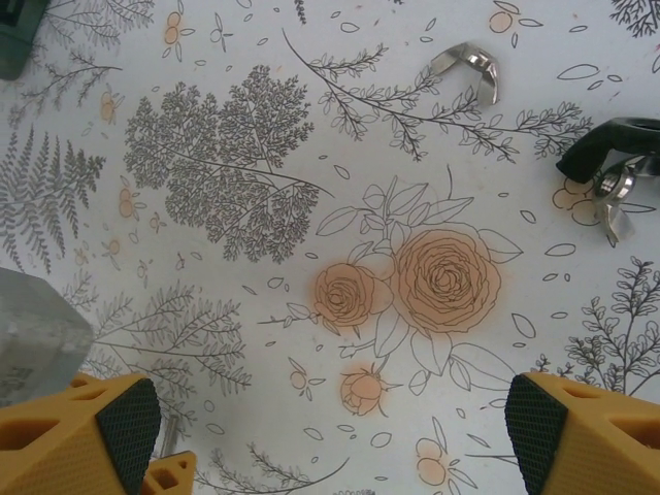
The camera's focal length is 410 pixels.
For my depth test, please say which of the surface at (541, 282) and the surface at (43, 118) is the farther object. Reply in plain English.
The surface at (43, 118) is deeper.
How far off is the surface at (434, 121) from whoever took this picture in m? Reply in plain English.
Depth: 0.151 metres.
How far from the camera would you say the silver wing nut at (474, 57) is in m? Reply in plain English.
I'd estimate 0.143 metres.
how far is the silver wing nut at (474, 57) from the surface at (81, 126) in real life
Measure in m. Reply in plain English.
I get 0.229 metres.
Tell me which of the surface at (112, 428) and the surface at (161, 44) is more distant from the lens. Reply in plain English.
The surface at (161, 44).
So is the surface at (97, 129) further from the camera than 0.5 metres, would you say? (Y/N)
N.
Looking at this photo, what's the depth of the surface at (81, 126) in m? Reply in plain English.
Around 0.247 metres.
